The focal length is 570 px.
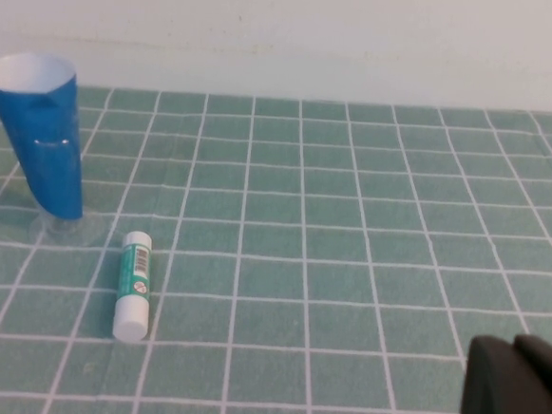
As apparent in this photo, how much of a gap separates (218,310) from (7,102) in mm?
190

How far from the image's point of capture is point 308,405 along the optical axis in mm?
348

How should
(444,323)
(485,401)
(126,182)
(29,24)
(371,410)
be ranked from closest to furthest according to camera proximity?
(485,401) → (371,410) → (444,323) → (126,182) → (29,24)

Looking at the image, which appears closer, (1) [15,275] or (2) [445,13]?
(1) [15,275]

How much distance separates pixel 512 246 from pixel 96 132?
39.2 cm

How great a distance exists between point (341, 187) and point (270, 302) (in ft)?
0.513

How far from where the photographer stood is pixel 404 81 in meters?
0.637

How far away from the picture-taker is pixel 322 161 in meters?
0.551

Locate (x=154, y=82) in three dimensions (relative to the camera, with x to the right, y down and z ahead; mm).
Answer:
(-133, -137, 632)

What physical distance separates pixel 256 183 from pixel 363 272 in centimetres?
13.4

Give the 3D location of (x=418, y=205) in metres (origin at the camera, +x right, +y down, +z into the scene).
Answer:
(0.126, -0.001, 0.511)

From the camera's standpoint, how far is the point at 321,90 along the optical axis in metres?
0.642

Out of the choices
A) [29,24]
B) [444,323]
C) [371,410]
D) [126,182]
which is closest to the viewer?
[371,410]

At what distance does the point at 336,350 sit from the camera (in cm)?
38.1

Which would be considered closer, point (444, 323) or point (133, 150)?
point (444, 323)

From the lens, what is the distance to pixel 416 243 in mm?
472

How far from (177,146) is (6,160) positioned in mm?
150

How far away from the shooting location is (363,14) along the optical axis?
586 millimetres

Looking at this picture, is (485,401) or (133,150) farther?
(133,150)

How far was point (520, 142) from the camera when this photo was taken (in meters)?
0.607

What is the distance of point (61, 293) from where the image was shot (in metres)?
0.400

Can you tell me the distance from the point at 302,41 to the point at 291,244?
0.250m

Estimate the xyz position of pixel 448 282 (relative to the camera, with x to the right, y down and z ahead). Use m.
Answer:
(0.132, 0.058, 0.440)
